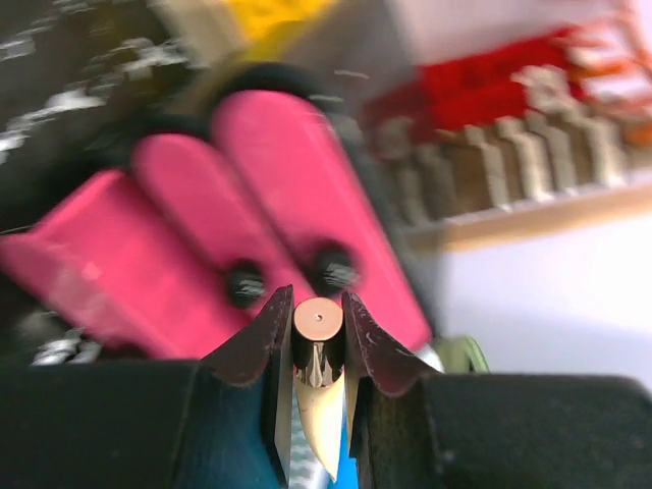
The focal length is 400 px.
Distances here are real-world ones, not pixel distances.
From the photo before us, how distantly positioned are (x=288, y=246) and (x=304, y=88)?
0.086m

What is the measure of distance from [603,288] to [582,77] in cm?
41.8

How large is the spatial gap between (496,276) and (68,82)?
71.0 cm

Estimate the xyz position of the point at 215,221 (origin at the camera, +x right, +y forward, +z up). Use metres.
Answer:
(-0.062, 0.219, 0.015)

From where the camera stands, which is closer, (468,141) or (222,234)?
(222,234)

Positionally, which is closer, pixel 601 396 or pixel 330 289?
pixel 601 396

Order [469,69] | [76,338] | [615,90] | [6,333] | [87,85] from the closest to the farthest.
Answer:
[6,333], [76,338], [87,85], [615,90], [469,69]

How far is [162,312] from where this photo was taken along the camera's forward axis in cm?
23.4

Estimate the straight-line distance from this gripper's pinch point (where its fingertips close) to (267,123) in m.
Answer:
0.078

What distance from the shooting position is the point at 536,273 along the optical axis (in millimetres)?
711

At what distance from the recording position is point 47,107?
0.763 feet

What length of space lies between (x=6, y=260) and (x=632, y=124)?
516 mm

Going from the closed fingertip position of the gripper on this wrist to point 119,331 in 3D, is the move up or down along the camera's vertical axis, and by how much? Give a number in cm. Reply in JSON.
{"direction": "down", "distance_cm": 2.8}

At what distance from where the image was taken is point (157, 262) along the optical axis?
0.240 m

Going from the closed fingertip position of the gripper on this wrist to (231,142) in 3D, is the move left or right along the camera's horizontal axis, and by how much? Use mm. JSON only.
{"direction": "left", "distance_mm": 42}

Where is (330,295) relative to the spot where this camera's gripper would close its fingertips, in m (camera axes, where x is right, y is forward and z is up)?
(0.003, 0.052, -0.005)

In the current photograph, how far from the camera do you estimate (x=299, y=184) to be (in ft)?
0.608

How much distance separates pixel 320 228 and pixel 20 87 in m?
0.189

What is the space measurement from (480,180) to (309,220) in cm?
29.4

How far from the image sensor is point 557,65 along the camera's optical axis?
440mm

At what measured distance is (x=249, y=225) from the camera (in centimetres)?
21.3

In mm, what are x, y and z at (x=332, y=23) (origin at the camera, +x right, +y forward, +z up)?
(3, 225, 128)

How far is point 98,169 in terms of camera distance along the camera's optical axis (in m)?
0.224

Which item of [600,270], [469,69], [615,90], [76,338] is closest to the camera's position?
[76,338]

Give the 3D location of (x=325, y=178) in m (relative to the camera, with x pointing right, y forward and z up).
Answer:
(-0.001, 0.179, 0.031)

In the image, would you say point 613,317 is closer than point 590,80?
No

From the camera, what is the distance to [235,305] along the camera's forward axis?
22.4 cm
